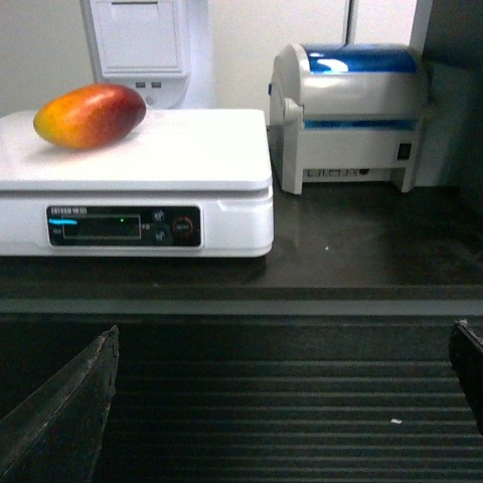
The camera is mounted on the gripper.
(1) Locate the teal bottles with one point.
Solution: Not in this picture
(2) Please, the length of the mango, in m? Digits only.
Solution: 0.112
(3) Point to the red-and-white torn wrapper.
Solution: No red-and-white torn wrapper visible
